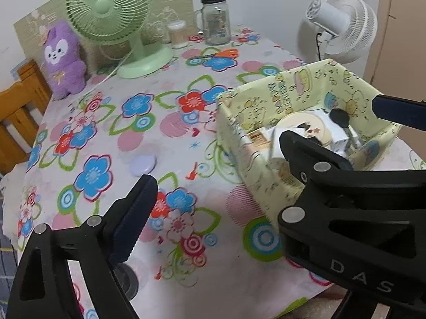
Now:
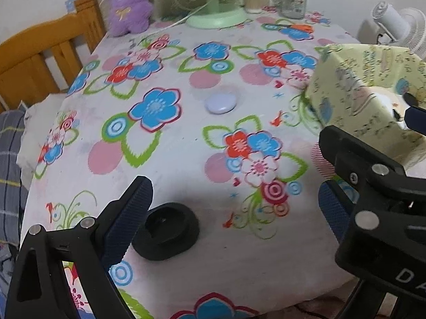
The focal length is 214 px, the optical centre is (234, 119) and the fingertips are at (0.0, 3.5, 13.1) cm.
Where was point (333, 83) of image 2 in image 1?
[229, 135]
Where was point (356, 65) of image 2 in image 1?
[263, 101]
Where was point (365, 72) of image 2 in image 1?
[277, 103]
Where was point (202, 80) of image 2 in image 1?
[128, 141]
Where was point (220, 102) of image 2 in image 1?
[141, 164]
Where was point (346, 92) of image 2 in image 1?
[237, 147]
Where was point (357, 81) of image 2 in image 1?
[243, 137]
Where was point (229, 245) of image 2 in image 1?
[161, 293]
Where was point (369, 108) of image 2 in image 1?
[254, 166]
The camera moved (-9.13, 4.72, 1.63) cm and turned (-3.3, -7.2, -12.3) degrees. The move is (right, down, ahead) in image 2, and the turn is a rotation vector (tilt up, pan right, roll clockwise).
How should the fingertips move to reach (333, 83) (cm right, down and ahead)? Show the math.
Same point in image 1: (229, 135)
Lens distortion: too large to triangulate
Depth: about 22.4 cm
Right of the camera: about 11.3 cm
Down from the camera: about -4.1 cm
Offset = (right, down, depth) - fingertips = (11.3, -4.1, 22.4) - (0.0, 3.5, 13.1) = (11.3, -7.6, 9.3) cm
Between the fingers? no
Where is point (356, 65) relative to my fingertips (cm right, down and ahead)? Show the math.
Same point in image 1: (263, 101)
Lens distortion: too large to triangulate
Depth: about 25.3 cm
Right of the camera: about 16.9 cm
Down from the camera: about -7.4 cm
Offset = (right, down, depth) - fingertips = (16.9, -7.4, 25.3) - (0.0, 3.5, 13.1) = (16.9, -10.9, 12.2) cm
Between the fingers? no
